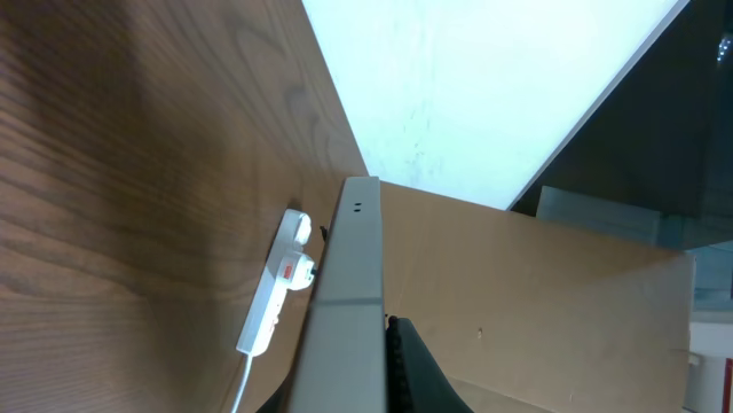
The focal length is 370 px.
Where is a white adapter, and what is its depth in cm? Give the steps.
Position in the image: (289, 265)
Edge pixels: (260, 353), (308, 217)
Size in the image = √((308 − 260)² + (353 − 217)²) = 144 px
Actual size ≈ 20.0 cm
Depth = focal length × actual size ÷ size in the image = 370 × 20.0 ÷ 144 = 51.4 cm
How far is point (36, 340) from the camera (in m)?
0.23
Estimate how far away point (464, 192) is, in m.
0.88
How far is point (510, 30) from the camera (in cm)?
37.7
